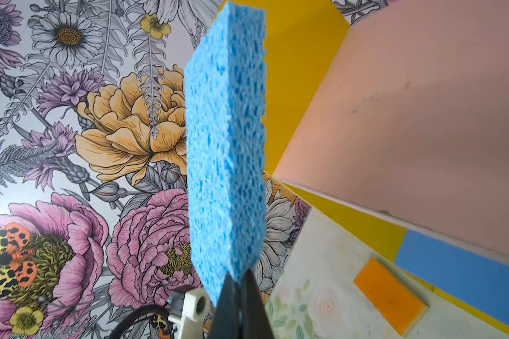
Grasp planning: width of the orange sponge @ (398, 304)? I need it in meters. Round it. Return JSON.
Answer:
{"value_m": 0.07}
Compare the depth of the blue board @ (479, 284) and the blue sponge @ (224, 71); which is closer to the camera? Return JSON.
Answer:
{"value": "blue sponge"}
Depth reading at the bare pink board @ (426, 137)? I need it in meters. Round it. Return JSON.
Answer:
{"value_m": 0.13}
In this picture, how far from the camera is the orange sponge @ (398, 304)? I need it in meters. Round it. Return JSON.
Answer:
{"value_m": 0.41}
